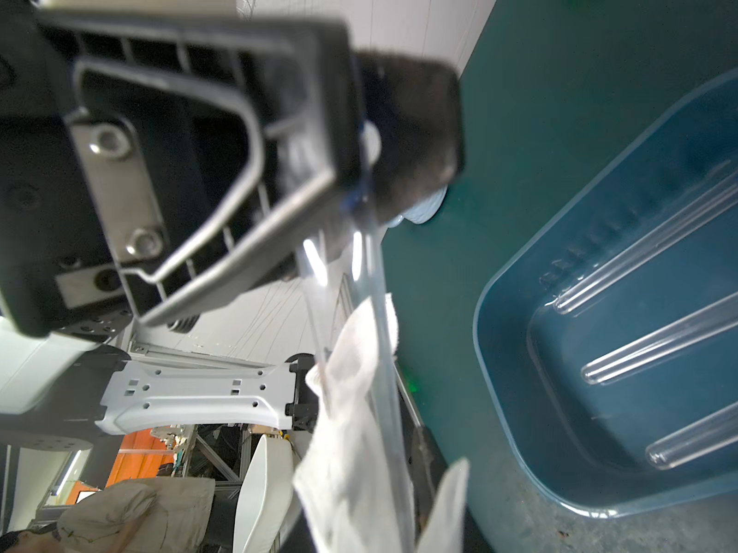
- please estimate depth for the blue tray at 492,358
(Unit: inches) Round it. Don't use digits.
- Ten inches.
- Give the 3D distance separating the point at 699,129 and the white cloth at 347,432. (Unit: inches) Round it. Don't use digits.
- Ten inches.
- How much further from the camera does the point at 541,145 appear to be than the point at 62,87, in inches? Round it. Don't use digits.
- Eleven inches.
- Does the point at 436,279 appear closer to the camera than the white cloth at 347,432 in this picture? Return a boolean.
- False
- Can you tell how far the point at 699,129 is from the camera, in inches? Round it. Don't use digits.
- Seven inches.
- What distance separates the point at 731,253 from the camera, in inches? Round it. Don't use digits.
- Seven inches.
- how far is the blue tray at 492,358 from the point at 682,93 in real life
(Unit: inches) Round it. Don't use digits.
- Ten inches.
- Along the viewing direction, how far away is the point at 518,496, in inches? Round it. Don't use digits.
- Eleven inches.
